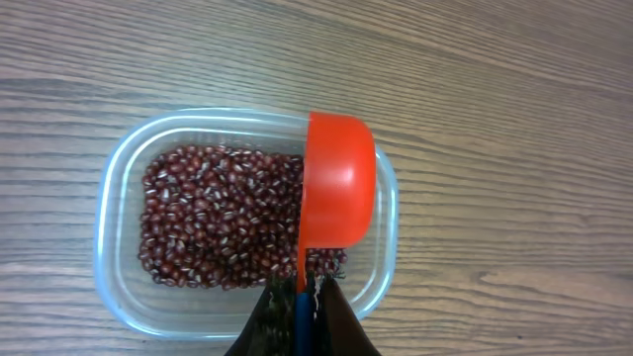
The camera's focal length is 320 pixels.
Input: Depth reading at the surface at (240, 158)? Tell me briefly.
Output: Around 8.1 in.
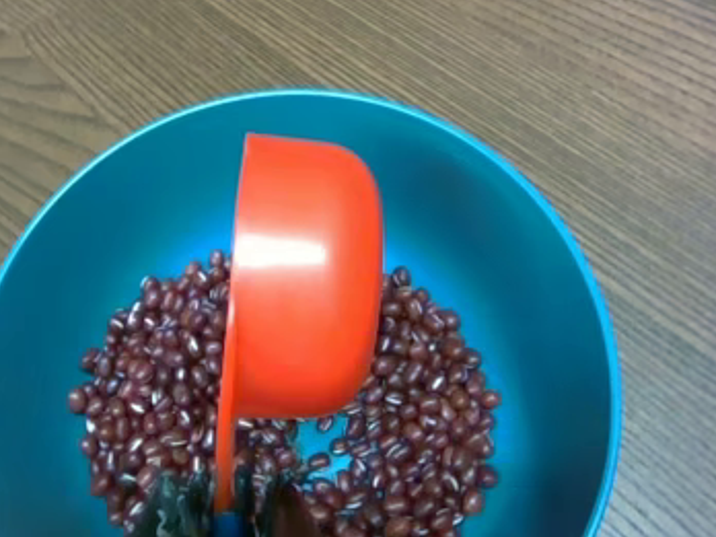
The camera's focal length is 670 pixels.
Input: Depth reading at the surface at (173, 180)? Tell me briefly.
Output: Around 8.5 in.
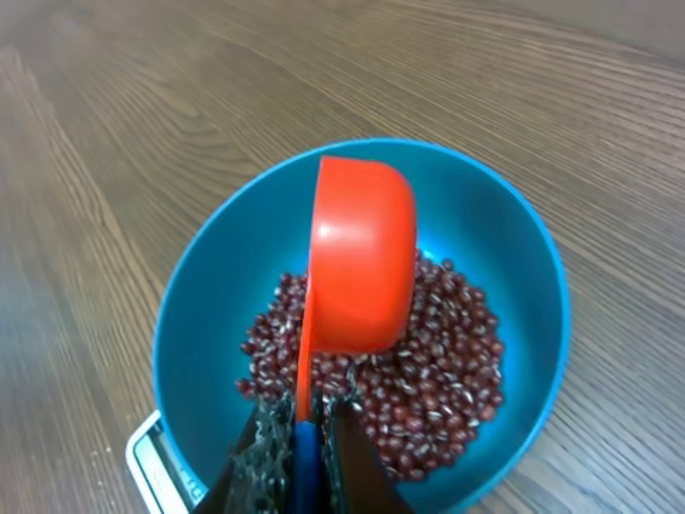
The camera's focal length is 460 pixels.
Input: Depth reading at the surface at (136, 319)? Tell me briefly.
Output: Around 13.4 in.
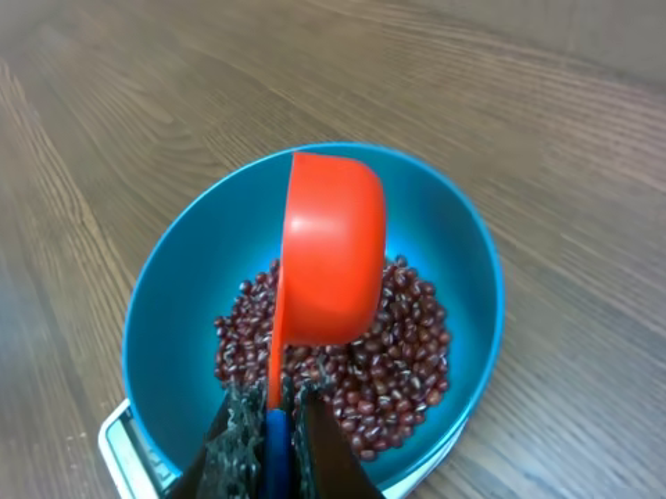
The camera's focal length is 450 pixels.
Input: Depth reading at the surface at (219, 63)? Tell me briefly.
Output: Around 19.4 in.
